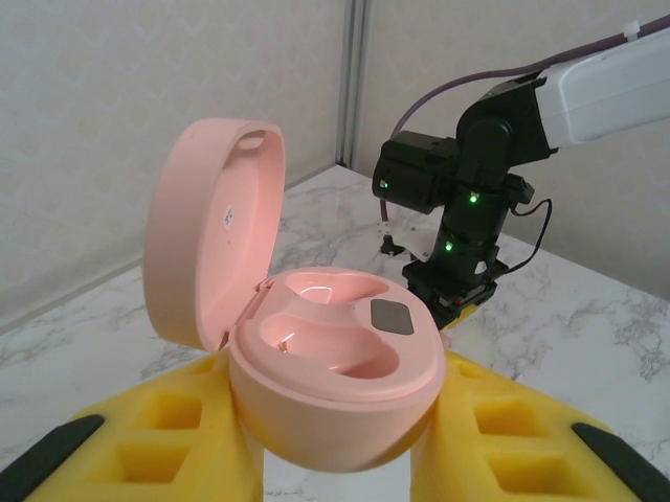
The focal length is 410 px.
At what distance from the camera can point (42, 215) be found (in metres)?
0.48

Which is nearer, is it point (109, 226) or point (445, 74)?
point (109, 226)

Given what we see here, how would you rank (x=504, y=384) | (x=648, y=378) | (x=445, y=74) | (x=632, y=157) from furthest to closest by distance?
(x=445, y=74)
(x=632, y=157)
(x=648, y=378)
(x=504, y=384)

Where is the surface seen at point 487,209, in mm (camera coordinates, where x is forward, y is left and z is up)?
(363, -138, 36)

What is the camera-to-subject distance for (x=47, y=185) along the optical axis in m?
0.47

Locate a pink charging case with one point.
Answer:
(330, 366)

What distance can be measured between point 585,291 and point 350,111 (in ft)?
1.81

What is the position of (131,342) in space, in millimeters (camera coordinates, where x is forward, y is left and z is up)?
(472, 232, -106)

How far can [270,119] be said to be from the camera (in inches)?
27.99

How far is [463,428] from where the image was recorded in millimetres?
61

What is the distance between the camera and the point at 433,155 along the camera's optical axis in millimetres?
370

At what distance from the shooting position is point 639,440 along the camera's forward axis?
16.29 inches

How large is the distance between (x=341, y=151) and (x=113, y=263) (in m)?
0.53

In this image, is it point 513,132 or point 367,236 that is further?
point 367,236

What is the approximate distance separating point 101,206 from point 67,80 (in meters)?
0.16

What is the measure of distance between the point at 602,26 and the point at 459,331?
1.509ft

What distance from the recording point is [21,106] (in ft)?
1.35

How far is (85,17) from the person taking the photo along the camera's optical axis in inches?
16.65
